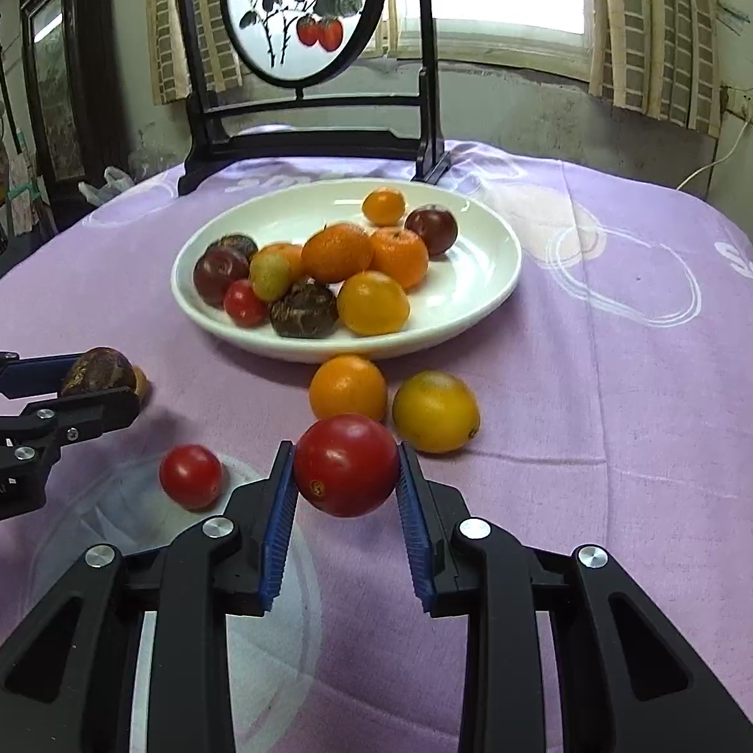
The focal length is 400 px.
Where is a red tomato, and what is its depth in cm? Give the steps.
Location: (347, 456)
Edges: (293, 465), (398, 465)
Span in pixels = 398 - 293 = 105 px
Real span ≈ 2.9 cm
Depth = focal length × real span / span in pixels = 400 × 2.9 / 105 = 11.0 cm
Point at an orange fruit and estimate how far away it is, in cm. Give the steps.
Location: (347, 383)
Edges: (309, 386), (387, 388)
Span in pixels = √((387 - 309)² + (388 - 386)²) = 78 px
Real span ≈ 3.6 cm
Depth = focal length × real span / span in pixels = 400 × 3.6 / 78 = 18.5 cm
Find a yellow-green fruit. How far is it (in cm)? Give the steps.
Location: (433, 407)
Edges: (421, 372), (448, 452)
Span in pixels = √((448 - 421)² + (452 - 372)²) = 84 px
Real span ≈ 3.8 cm
Depth = focal length × real span / span in pixels = 400 × 3.8 / 84 = 18.1 cm
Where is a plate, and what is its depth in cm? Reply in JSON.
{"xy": [473, 278], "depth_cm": 27.1}
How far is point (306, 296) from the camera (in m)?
0.23
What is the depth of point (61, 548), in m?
0.15
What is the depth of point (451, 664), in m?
0.11
